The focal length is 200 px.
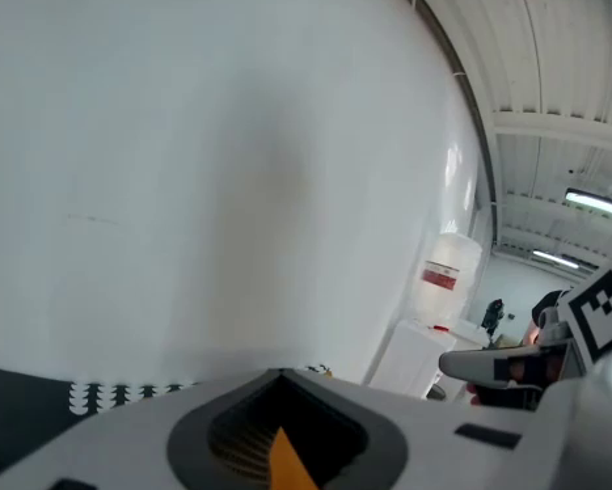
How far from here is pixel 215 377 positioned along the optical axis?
36.8cm

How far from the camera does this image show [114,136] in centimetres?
20.5

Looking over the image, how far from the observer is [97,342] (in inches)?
8.22

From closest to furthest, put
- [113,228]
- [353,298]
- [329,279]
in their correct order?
[113,228], [329,279], [353,298]

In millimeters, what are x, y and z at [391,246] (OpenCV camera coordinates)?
(311, 2, 711)

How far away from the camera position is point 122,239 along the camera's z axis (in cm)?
23.6

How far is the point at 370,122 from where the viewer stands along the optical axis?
0.535 m

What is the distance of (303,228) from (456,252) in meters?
0.693

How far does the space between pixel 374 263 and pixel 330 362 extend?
1.252ft

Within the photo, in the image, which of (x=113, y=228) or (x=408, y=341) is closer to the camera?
(x=113, y=228)

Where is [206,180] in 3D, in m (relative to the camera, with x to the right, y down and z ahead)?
(-0.167, -0.117, 0.310)

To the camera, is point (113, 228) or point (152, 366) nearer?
point (113, 228)

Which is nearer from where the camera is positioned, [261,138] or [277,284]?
[261,138]

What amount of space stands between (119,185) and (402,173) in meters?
0.787

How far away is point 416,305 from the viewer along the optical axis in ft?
2.691

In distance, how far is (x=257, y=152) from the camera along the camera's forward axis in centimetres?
35.9

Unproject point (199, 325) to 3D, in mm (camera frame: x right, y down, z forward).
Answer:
(-212, 159, 336)

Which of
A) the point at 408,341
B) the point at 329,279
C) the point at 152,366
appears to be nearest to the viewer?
the point at 152,366

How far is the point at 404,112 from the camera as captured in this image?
640 millimetres

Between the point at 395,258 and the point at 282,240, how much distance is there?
51.2cm

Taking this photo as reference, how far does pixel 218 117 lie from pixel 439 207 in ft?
3.512

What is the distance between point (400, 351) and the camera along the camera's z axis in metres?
0.763

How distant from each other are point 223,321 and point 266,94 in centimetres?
47.1
